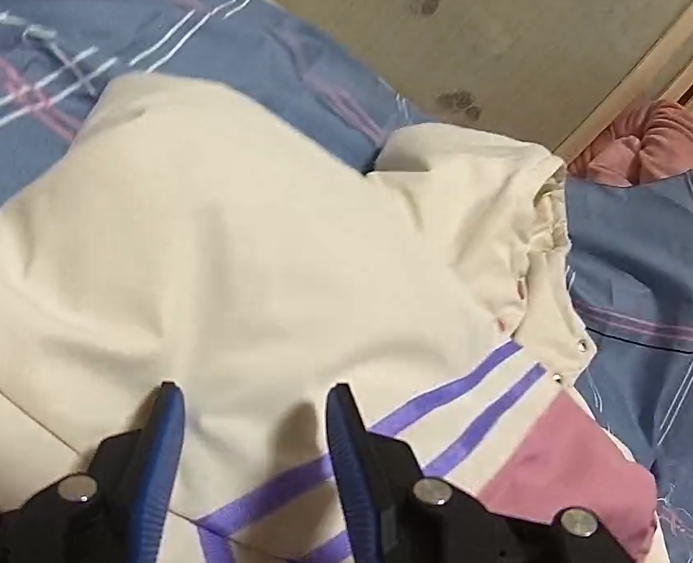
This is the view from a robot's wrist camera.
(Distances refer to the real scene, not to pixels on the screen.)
how far apart pixel column 538, row 66 and pixel column 139, row 154
Answer: Straight-line distance, pixel column 538, row 66 to pixel column 139, row 154: 1044 millimeters.
how far apart pixel column 80, row 399 and pixel column 359, row 220
Answer: Straight-line distance, pixel column 80, row 399 to pixel column 359, row 220: 119 millimeters.
how far apart pixel column 148, row 10 and pixel column 388, row 28
Answer: Straight-line distance, pixel column 148, row 10 to pixel column 388, row 28: 631 millimeters.
Depth to pixel column 148, row 10, please.
Answer: Measured from the camera, pixel column 148, row 10 is 381 millimeters away.
Depth ordering question: pixel column 388, row 28 in front of pixel column 105, row 552 relative to the camera?
Answer: nope
I want to know how far pixel column 538, row 66 is from the camera.
Answer: The z-distance from the camera to pixel column 538, row 66 is 959 millimeters.
What's the camera depth reading for pixel column 139, row 154?
Answer: The range from the camera to pixel column 139, row 154 is 136 millimeters.
Find the distance between pixel column 359, row 220 and the camera.
Answer: Measured from the camera, pixel column 359, row 220 is 189 millimeters away.
